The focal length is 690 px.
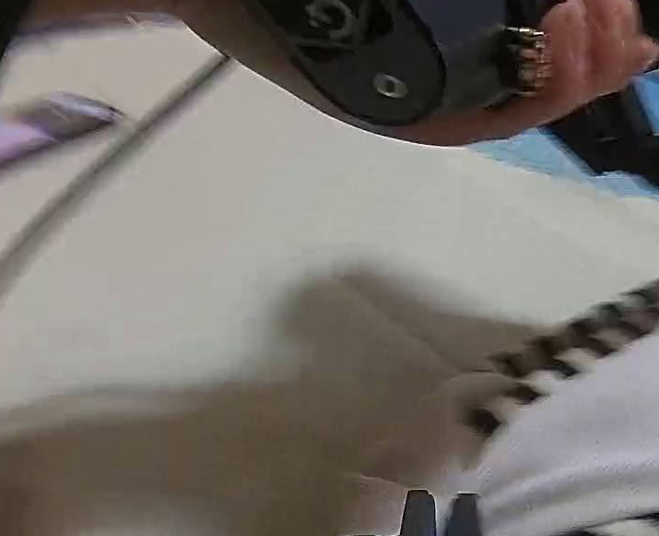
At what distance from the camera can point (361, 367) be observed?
10.94 inches

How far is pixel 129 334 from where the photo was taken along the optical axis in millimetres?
293

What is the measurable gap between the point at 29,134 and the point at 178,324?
0.31m

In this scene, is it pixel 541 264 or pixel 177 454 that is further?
pixel 541 264

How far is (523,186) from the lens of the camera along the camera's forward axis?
46.2cm

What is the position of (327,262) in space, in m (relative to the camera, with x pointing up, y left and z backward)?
(0.003, 0.001, -0.353)

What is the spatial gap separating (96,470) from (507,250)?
249 millimetres

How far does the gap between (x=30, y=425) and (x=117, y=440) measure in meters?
0.04

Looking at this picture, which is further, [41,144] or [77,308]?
[41,144]

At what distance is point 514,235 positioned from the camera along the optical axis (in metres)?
0.39

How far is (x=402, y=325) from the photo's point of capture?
1.000 ft

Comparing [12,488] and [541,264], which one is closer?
[12,488]

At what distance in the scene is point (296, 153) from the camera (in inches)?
19.23

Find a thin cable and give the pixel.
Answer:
[16, 248]

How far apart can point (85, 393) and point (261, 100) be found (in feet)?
1.29

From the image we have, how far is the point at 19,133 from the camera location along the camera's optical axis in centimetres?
52.3

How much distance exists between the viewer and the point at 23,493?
21.4 centimetres

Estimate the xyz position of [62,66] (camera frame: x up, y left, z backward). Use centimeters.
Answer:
(22.8, 30.5, -71.5)
